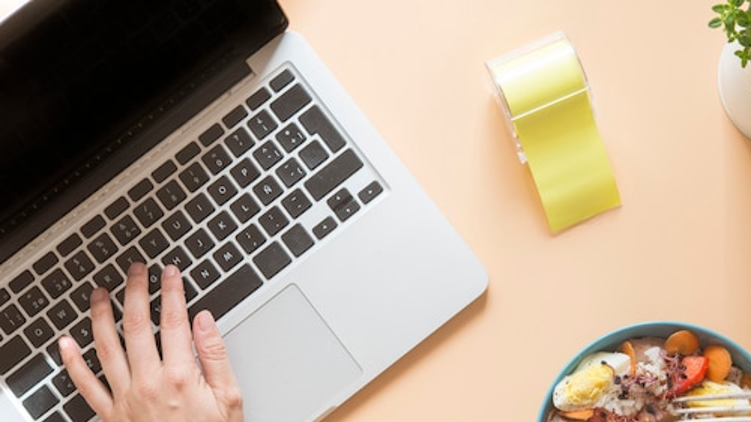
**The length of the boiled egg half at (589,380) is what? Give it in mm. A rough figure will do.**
roughly 57 mm

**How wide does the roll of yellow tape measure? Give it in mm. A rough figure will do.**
roughly 56 mm

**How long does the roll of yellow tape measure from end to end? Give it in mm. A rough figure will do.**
roughly 126 mm

